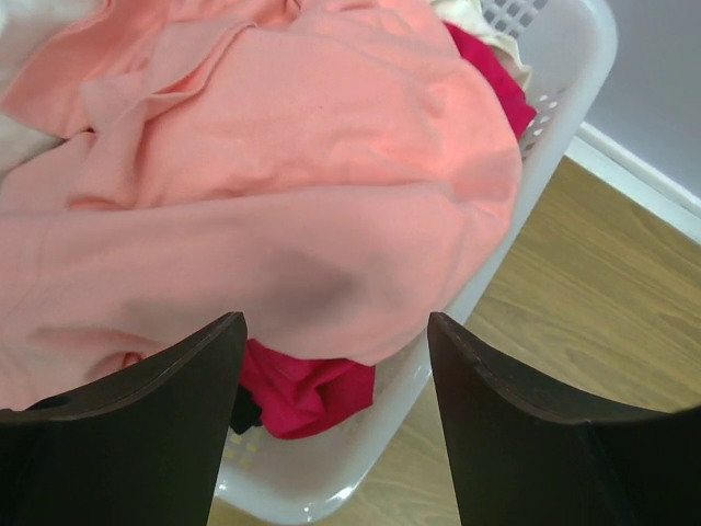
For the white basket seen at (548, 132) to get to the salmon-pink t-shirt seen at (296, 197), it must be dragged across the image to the left.
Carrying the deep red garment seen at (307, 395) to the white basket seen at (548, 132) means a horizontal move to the right in the frame.
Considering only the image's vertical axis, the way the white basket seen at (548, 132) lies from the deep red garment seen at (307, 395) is up.
